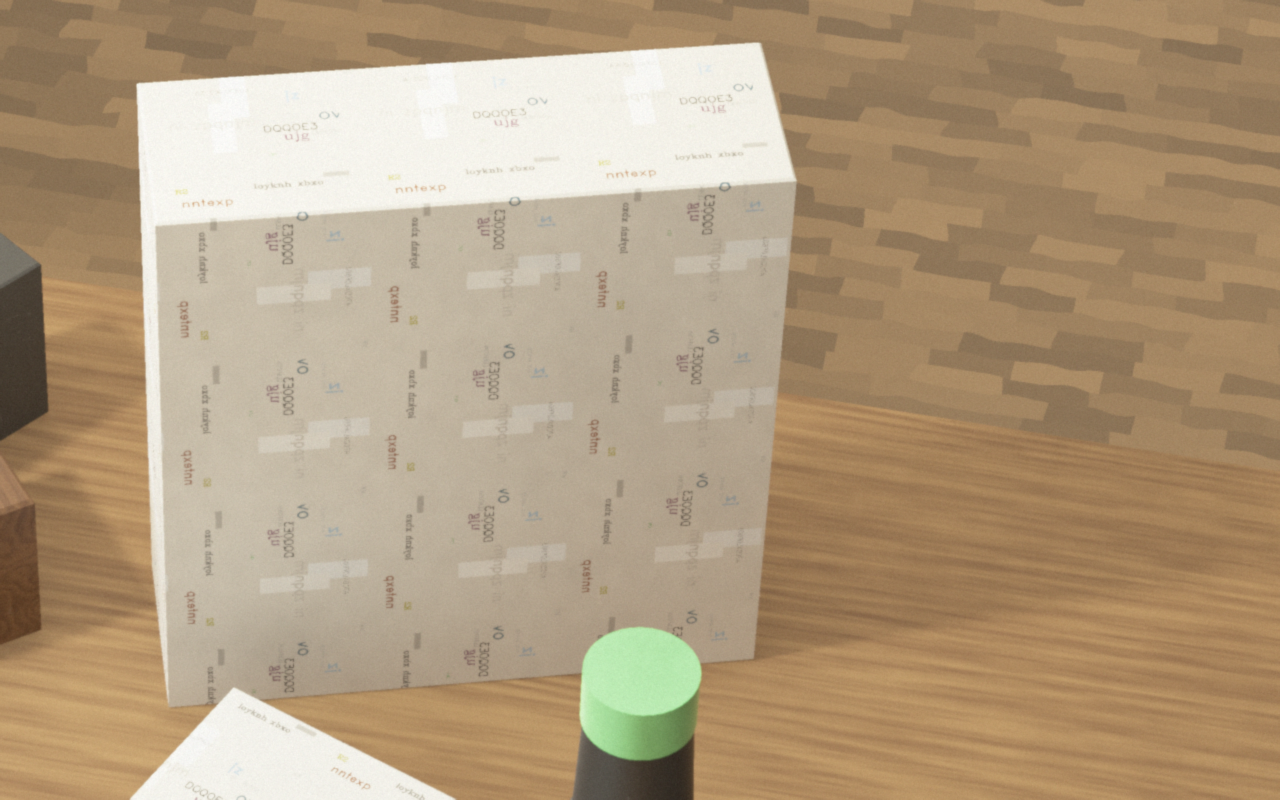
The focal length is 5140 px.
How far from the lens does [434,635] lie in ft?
5.203

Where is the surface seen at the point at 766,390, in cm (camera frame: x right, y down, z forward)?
(3.8, -0.3, 153.2)

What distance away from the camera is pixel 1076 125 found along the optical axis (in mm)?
3171

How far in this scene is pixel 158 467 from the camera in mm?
1538

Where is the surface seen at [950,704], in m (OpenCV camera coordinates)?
(0.097, 0.095, 1.607)

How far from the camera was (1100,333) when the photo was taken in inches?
119.64

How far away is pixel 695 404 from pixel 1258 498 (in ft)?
0.782

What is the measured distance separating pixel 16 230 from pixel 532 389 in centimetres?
158.3

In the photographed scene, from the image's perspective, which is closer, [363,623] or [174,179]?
[174,179]

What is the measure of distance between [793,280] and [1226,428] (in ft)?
0.900

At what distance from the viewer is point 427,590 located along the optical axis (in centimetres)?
157.1

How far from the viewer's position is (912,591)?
1641 millimetres

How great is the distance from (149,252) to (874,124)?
5.575 feet

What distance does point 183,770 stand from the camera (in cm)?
153.2

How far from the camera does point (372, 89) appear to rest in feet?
4.896

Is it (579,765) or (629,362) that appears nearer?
(579,765)

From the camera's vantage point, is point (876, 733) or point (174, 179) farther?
point (876, 733)

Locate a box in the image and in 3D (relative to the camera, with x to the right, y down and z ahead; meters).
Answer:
[459, 365], at (-0.053, -0.010, 1.505)
